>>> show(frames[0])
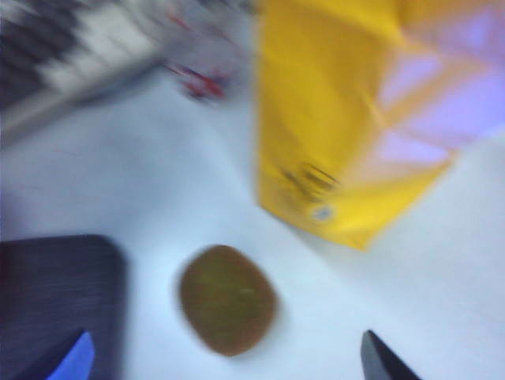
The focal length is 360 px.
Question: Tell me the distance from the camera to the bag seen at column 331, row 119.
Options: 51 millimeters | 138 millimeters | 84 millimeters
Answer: 138 millimeters

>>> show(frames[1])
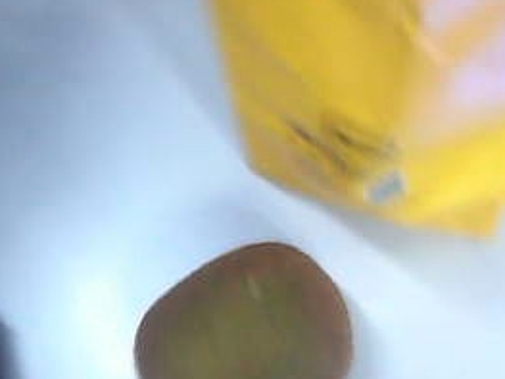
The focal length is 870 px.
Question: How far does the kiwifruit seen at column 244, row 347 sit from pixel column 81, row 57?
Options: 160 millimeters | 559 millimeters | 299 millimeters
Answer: 160 millimeters

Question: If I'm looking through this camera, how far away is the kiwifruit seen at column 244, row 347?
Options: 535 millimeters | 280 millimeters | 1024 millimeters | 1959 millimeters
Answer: 280 millimeters

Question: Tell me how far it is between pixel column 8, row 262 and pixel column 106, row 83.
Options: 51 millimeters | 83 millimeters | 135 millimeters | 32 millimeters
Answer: 83 millimeters

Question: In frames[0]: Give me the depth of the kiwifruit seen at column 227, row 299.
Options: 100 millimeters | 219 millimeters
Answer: 219 millimeters

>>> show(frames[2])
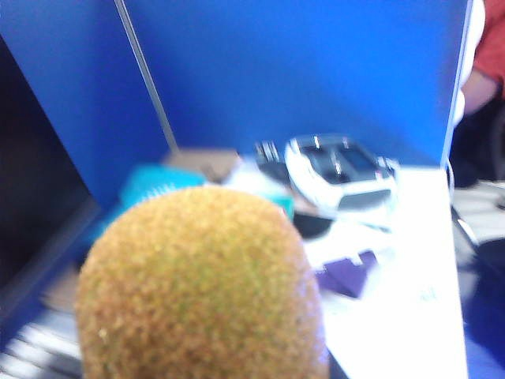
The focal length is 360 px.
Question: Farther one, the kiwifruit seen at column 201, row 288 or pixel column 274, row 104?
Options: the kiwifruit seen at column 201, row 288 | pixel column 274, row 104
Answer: pixel column 274, row 104

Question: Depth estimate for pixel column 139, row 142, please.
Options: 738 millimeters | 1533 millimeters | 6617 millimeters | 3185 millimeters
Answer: 738 millimeters

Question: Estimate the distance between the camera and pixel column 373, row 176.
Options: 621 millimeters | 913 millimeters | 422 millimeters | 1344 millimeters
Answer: 621 millimeters

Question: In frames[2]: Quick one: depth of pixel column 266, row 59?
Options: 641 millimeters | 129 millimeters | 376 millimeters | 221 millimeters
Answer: 641 millimeters

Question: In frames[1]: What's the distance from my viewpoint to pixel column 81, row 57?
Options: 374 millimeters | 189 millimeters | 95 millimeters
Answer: 374 millimeters

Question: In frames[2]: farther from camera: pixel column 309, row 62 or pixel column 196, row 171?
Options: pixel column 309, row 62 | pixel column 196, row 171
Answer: pixel column 196, row 171

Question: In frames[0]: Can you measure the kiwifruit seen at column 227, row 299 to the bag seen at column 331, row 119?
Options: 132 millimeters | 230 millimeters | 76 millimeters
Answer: 132 millimeters

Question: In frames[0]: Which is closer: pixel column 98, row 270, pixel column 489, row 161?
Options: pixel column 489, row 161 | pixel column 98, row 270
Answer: pixel column 98, row 270

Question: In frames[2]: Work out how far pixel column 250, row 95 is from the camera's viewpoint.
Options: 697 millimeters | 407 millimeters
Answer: 697 millimeters

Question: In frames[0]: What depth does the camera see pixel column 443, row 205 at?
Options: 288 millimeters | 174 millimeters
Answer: 288 millimeters

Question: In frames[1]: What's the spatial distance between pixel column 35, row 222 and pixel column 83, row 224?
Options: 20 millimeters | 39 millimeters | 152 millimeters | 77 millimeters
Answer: 20 millimeters

